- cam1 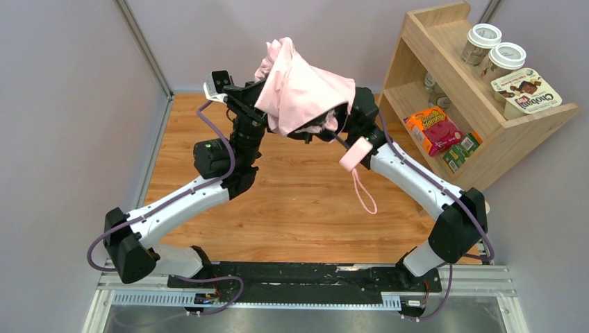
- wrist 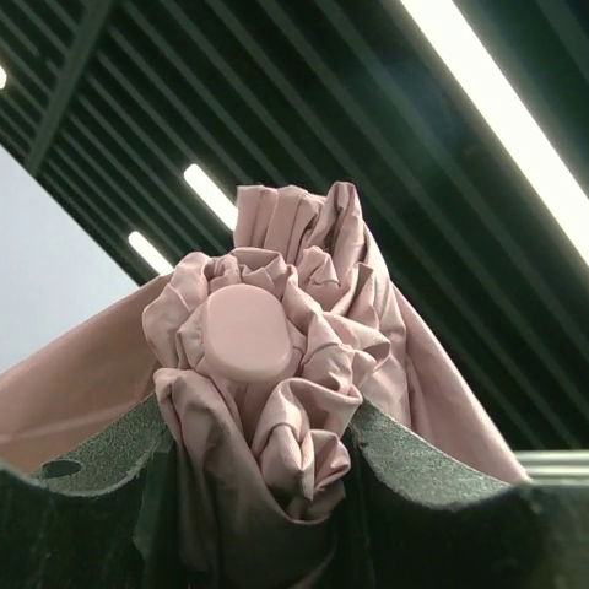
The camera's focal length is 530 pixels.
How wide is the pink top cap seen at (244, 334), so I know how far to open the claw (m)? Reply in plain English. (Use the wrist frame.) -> Measured across, the pink top cap seen at (244, 334) comes to 0.017 meters.
